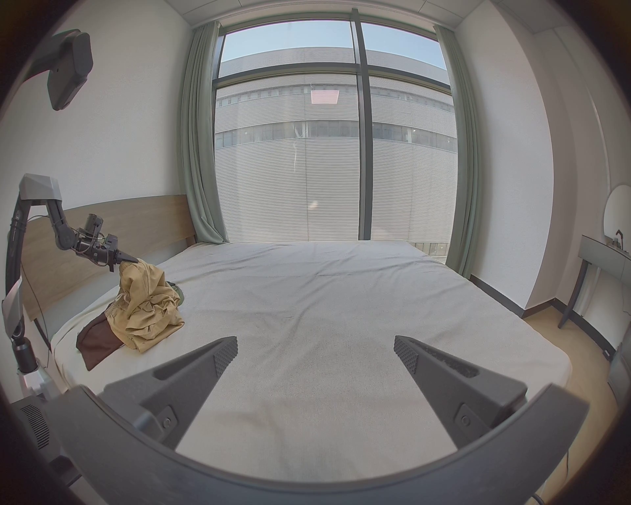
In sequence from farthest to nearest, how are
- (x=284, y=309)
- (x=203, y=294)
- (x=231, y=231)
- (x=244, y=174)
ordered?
(x=231, y=231)
(x=244, y=174)
(x=203, y=294)
(x=284, y=309)

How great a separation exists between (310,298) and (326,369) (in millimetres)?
303

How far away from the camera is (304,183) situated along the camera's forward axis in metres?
1.47

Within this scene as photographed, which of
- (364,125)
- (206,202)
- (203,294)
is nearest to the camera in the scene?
(203,294)

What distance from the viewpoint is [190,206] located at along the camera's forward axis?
125.6 cm

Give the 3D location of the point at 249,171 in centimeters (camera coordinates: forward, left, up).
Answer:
(142.6, 61.2, 75.3)

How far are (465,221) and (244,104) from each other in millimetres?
2345

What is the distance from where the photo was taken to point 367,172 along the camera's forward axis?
4.263 feet

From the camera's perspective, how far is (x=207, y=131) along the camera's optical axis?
112.2 cm

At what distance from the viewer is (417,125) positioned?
46.49 inches

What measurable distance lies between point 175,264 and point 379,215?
162.3 cm

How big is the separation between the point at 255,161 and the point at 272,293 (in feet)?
4.26

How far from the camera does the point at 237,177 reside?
4.724 feet

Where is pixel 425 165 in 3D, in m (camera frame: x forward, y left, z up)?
(1.280, -1.006, 0.796)

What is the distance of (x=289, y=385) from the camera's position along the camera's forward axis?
0.989ft

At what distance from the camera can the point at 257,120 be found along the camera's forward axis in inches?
50.45

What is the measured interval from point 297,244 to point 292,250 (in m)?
0.14

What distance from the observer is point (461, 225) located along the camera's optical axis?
126.8 cm

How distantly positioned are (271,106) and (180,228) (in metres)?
1.37

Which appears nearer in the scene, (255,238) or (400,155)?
(400,155)

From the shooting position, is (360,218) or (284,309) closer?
(284,309)

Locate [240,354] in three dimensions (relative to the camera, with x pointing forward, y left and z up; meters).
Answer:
(0.377, 0.192, -0.261)
